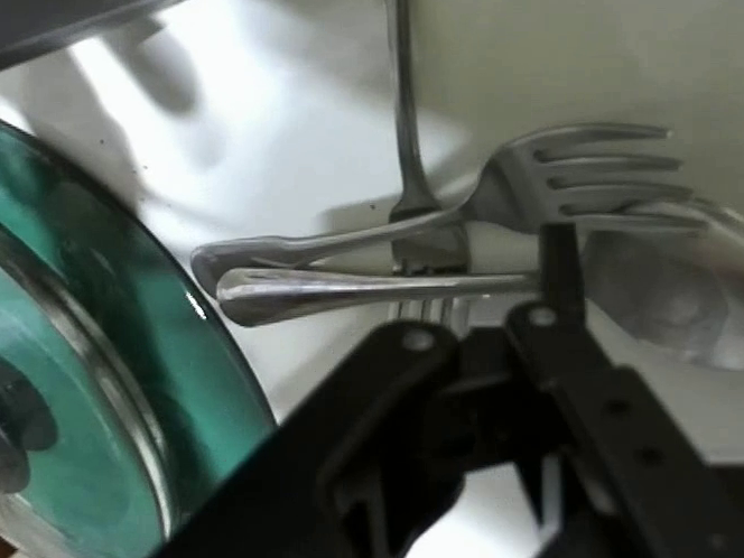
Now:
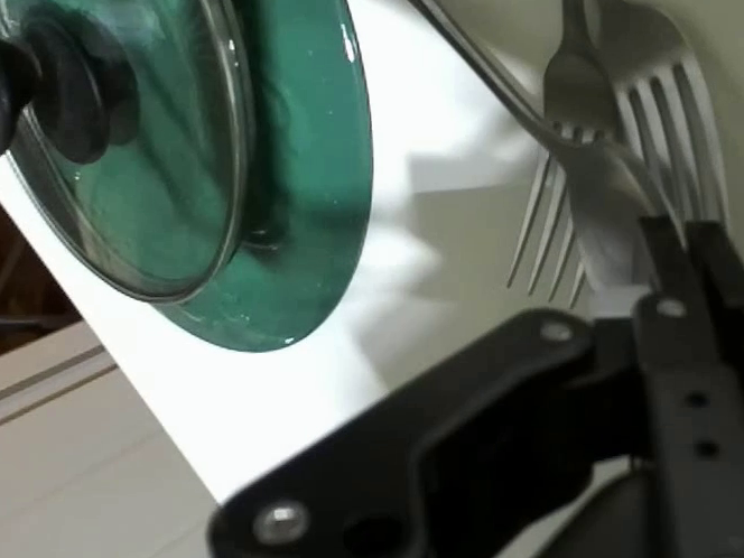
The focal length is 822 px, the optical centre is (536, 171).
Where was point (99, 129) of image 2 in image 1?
[17, 461]
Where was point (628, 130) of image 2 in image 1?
hidden
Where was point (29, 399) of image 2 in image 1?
out of view
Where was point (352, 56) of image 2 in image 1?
[234, 356]
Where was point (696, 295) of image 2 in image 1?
on the gripper
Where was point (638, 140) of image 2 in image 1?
hidden
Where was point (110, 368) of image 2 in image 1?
hidden
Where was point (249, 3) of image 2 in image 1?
[125, 331]
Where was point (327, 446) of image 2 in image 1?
on the gripper
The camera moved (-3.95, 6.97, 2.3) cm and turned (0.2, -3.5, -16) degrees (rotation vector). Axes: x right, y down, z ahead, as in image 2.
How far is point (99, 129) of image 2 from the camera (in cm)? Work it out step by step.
Same point in image 1: (17, 461)
Lens distortion: small
Corrected for the turn = (17, 461) rotated by (-0.2, 3.5, 16) degrees = (27, 311)
Disparity in y = 311 - 129 = 182 px
Pixels from centre = 311 - 171 = 140 px
Depth = (focal length × move down - pixels from centre × move ahead) / disparity = (822 × 6.97 - 140 × 2.3) / 182 = (5729.34 - 322) / 182 = 5407.34 / 182 = 29.7 cm
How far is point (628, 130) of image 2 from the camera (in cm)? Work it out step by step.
Same point in image 1: hidden, so can't triangulate
Depth by eye ≈ 19.0 cm
